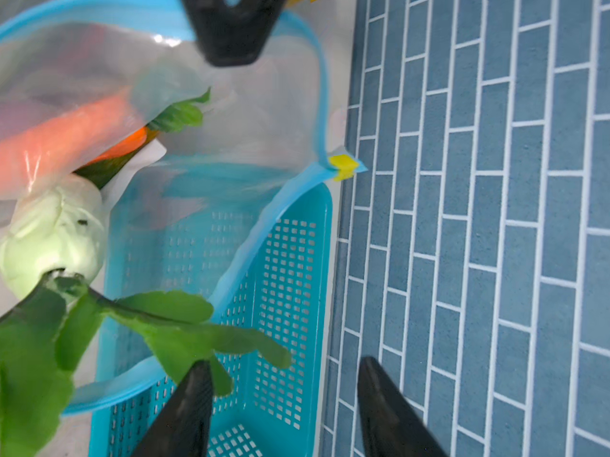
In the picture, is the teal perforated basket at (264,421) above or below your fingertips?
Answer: below
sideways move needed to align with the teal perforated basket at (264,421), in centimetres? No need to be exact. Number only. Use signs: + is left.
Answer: +2
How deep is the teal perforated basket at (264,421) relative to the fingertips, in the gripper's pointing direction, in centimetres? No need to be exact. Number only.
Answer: 21
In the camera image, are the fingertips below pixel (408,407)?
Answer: no
